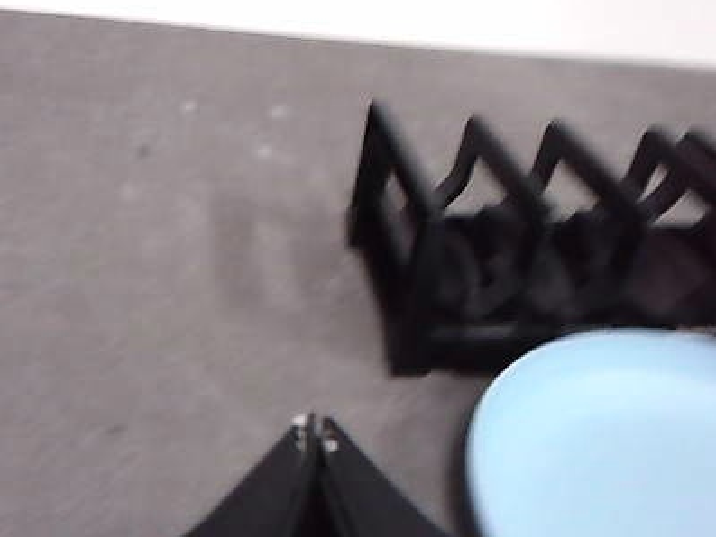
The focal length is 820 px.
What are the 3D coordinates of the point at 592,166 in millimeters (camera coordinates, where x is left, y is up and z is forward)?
(-109, 47, 389)

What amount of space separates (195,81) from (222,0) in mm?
157

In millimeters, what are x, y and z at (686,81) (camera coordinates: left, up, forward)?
(-307, 175, 793)

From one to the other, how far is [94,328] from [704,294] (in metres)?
0.277

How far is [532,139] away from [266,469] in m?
0.539

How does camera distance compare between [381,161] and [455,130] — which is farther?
[455,130]

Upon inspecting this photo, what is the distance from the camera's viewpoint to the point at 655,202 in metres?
0.435

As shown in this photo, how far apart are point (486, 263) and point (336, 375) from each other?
0.324 feet

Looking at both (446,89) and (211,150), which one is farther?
(446,89)

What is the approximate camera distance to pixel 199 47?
0.683m

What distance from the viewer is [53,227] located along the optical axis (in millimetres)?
410

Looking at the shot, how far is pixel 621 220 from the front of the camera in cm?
37.3

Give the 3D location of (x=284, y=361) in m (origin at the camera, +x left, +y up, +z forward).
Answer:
(0.032, -0.040, 0.349)

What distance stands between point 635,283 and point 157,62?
0.414 meters

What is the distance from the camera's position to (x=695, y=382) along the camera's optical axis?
360mm

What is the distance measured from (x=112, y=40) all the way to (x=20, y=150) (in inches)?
8.94

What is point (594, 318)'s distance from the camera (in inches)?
14.83

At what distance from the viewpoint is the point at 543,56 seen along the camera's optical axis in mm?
801

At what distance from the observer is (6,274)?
0.368 metres

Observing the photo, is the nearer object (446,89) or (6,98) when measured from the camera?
(6,98)

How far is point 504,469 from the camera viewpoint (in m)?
0.309

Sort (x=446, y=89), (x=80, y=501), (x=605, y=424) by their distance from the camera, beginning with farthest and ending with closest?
(x=446, y=89), (x=605, y=424), (x=80, y=501)

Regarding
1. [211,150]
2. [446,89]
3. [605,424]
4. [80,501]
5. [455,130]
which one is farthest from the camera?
[446,89]
